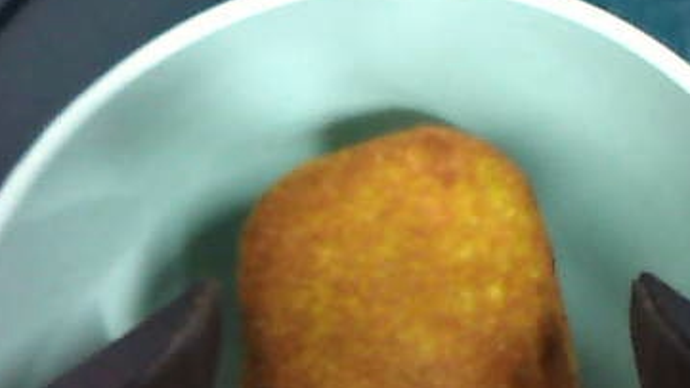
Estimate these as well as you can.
> How far must the arm move sideways so the gripper is aligned with the yellowish fruit?
0.4 centimeters to the left
